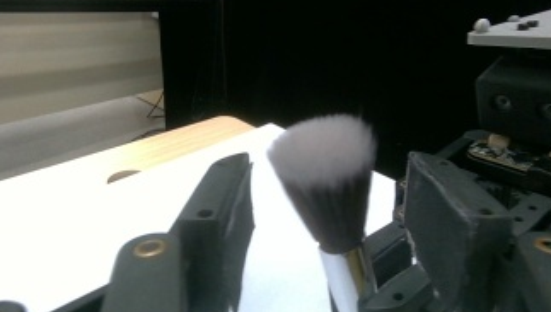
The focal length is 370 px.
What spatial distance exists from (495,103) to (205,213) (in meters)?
0.137

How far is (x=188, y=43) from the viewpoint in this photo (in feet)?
4.450

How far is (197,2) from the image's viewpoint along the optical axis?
4.300ft

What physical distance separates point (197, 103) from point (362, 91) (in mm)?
691

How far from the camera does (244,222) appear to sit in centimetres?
9.1

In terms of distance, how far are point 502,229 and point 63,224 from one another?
378 mm

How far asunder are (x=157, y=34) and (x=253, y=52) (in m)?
0.587

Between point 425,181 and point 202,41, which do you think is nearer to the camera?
point 425,181

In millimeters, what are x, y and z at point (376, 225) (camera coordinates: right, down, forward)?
(114, 79, 414)

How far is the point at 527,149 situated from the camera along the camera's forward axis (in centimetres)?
15.7

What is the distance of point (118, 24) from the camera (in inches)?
61.89

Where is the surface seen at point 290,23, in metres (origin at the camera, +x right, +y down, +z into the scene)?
(0.053, -0.452, 1.258)

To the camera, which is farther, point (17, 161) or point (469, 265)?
point (17, 161)

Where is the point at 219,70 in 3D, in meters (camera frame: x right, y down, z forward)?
(-0.224, -0.341, 1.497)

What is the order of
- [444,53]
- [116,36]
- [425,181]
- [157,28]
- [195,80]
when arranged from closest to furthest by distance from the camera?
1. [425,181]
2. [444,53]
3. [195,80]
4. [116,36]
5. [157,28]

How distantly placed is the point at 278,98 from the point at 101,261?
1.118m

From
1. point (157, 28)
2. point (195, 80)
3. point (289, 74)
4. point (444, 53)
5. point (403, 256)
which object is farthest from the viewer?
point (157, 28)

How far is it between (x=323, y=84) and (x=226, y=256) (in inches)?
47.04

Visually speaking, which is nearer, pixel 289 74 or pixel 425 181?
pixel 425 181

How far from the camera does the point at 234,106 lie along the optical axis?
5.178 feet

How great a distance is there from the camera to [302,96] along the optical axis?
1302 millimetres

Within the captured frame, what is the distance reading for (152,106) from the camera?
213.5 cm

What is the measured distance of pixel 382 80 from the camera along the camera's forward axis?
1068 mm
